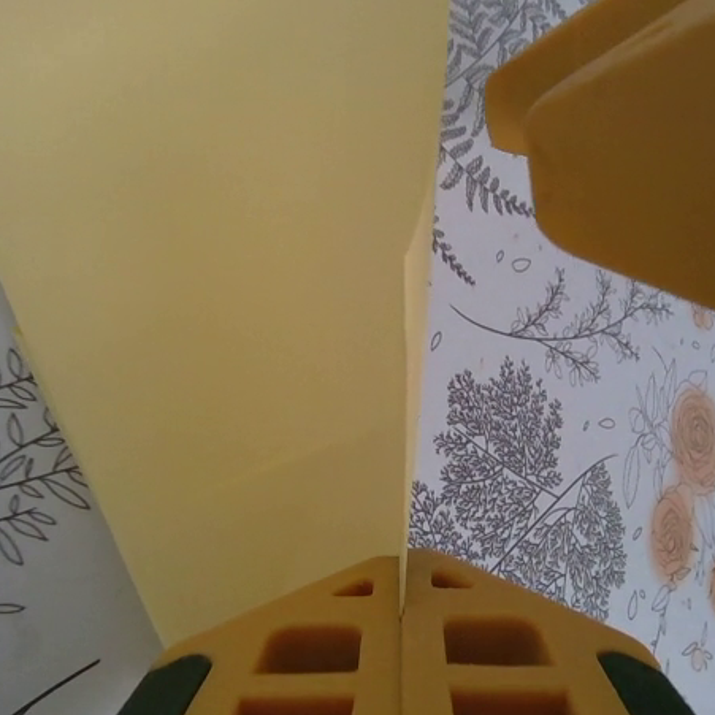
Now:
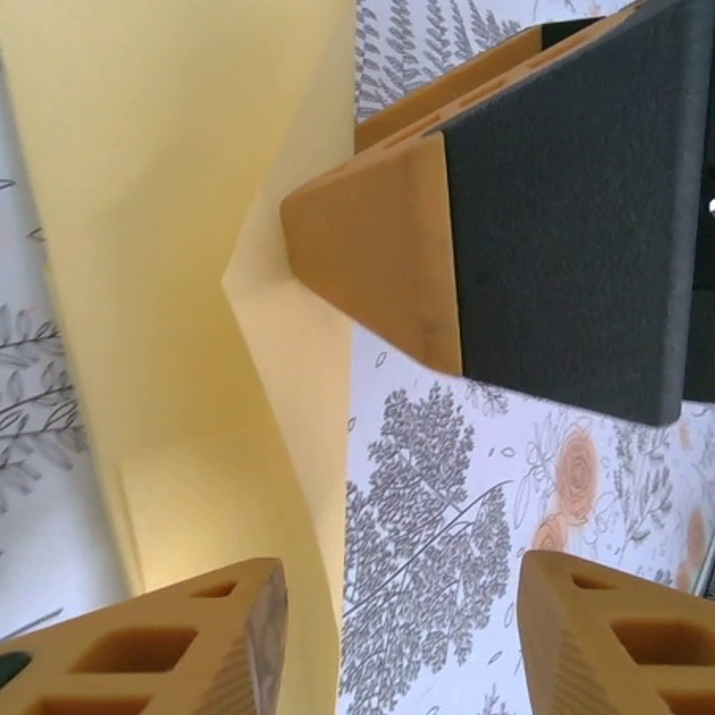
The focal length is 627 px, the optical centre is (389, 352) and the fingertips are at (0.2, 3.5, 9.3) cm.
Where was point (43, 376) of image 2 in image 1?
[44, 415]
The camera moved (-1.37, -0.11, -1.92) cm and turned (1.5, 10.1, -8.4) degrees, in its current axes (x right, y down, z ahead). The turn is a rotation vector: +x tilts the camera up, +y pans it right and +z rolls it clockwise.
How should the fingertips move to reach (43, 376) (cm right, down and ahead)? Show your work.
Match in image 1: (44, 415)
Lens distortion: small
With the camera's turn undone = (44, 415) rotated by (-1.5, -10.1, 8.4) degrees = (-126, 374)
Shift in x = -126 - 43 = -169 px
Pixels from centre = -126 - 389 = -515 px
Depth = (focal length * move right - pixels from centre * move ahead) / shift = (627 * (-1.37) - (-515) * (-1.92)) / (-169) = (-858.99 - 988.8) / (-169) = -1847.79 / (-169) = 10.9 cm
Right of the camera = (x - centre x) * depth / focal length = (43 - 389) * 10.9 / 627 = -6.0 cm
Down from the camera = (y - centre y) * depth / focal length = (376 - 352) * 10.9 / 627 = 0.4 cm
From the fingertips = (right, down, depth) - fingertips = (-6.0, 0.4, 10.9) - (0.2, 3.5, 9.3) = (-6.2, -3.1, 1.6) cm
Would the fingertips close on that exact spot? no
